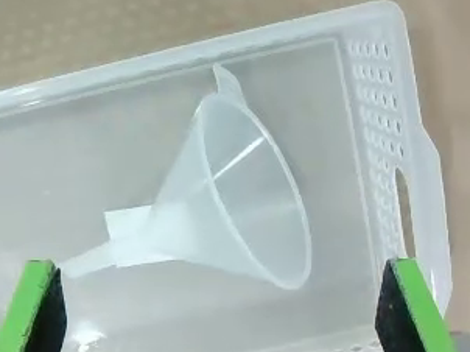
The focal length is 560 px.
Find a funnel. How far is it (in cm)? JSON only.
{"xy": [246, 190], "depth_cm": 32.0}
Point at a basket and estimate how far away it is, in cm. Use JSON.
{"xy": [386, 80], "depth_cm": 25.1}
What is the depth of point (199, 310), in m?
0.33
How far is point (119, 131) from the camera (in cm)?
31.5
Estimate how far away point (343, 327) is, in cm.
33.5
